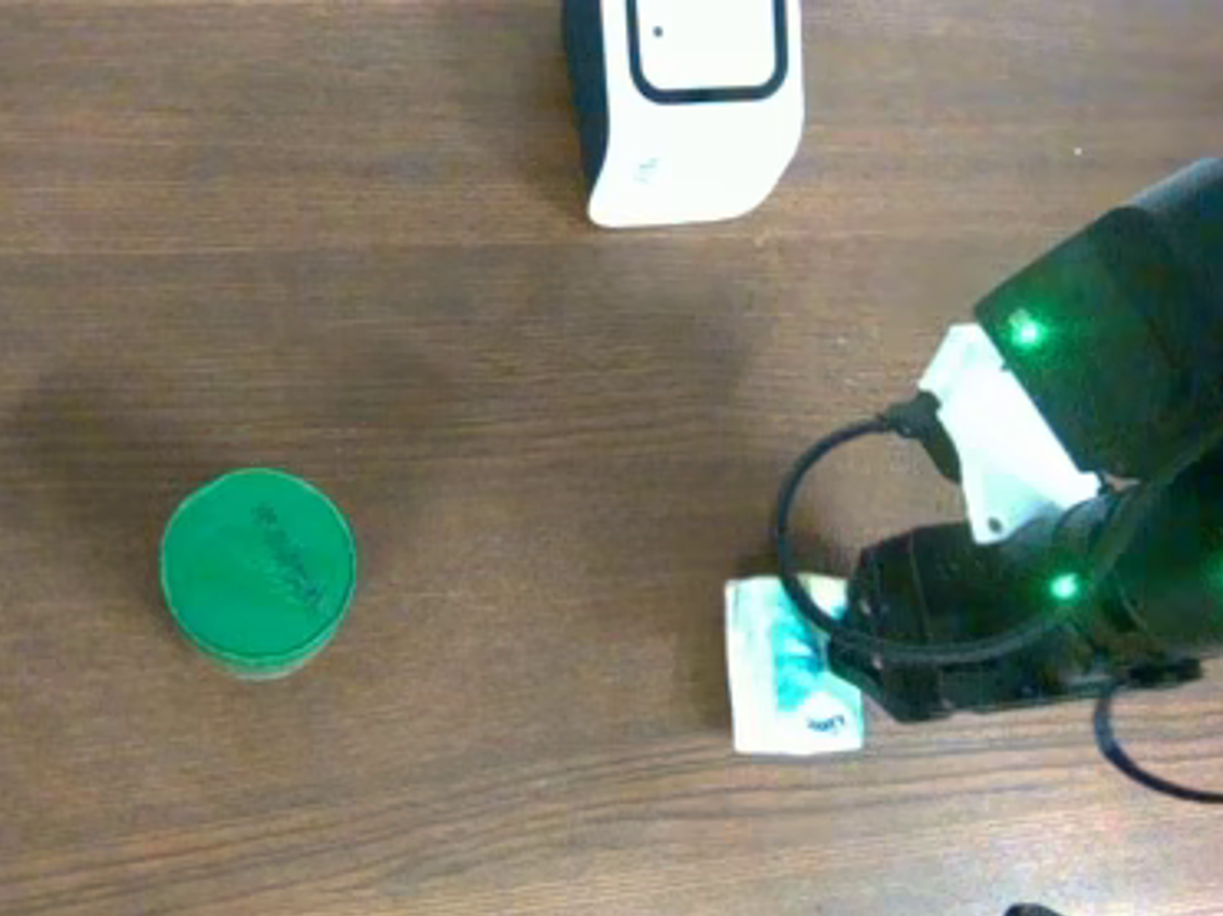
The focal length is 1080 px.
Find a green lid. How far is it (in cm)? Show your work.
Pixel: (258, 558)
Edge pixels: (187, 497), (327, 637)
Apparent size = √((327 − 187)² + (637 − 497)²) = 198 px
Physical size ≈ 6.7 cm
Depth = focal length × physical size ÷ apparent size = 1080 × 6.7 ÷ 198 = 36.5 cm
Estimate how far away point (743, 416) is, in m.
0.502
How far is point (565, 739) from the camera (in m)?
0.460
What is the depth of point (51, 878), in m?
0.410
